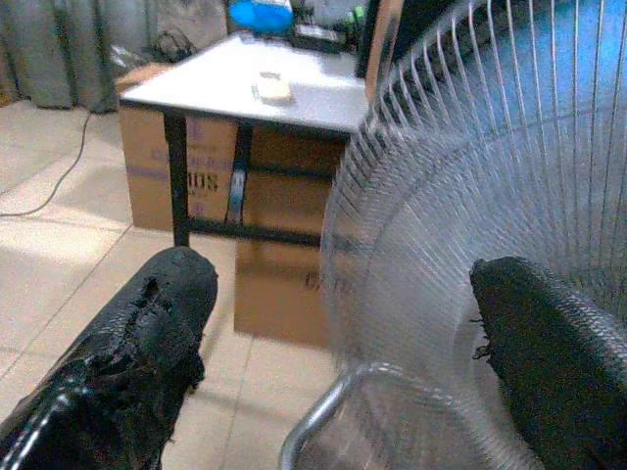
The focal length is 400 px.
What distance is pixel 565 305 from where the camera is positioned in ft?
0.233

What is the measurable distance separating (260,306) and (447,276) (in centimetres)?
77.7

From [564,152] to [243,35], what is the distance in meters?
1.107

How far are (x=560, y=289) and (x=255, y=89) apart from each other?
751 millimetres

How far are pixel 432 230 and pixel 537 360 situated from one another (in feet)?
0.671

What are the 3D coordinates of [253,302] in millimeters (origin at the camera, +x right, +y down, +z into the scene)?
(-148, 173, 999)

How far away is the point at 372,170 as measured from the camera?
0.984 ft

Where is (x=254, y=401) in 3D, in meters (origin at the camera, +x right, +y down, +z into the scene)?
(-0.138, 0.402, 0.950)

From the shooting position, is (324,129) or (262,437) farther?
(262,437)

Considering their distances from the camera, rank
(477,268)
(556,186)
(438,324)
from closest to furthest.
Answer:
1. (477,268)
2. (556,186)
3. (438,324)

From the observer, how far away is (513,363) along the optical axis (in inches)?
3.37

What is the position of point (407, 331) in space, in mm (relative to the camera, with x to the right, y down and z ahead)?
(74, 77, 312)

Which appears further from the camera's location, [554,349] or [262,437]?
[262,437]

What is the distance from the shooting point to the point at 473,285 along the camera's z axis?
10.4 cm

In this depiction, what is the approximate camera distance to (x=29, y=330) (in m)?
1.030

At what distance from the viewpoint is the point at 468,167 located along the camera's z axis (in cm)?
24.8

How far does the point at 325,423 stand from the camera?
0.520 metres

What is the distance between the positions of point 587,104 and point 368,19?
2.377ft

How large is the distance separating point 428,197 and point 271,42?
994 millimetres

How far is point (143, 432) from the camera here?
0.214ft

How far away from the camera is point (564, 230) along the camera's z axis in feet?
0.760

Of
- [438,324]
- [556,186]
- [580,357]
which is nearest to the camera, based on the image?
[580,357]

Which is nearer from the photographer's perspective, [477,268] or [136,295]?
[136,295]
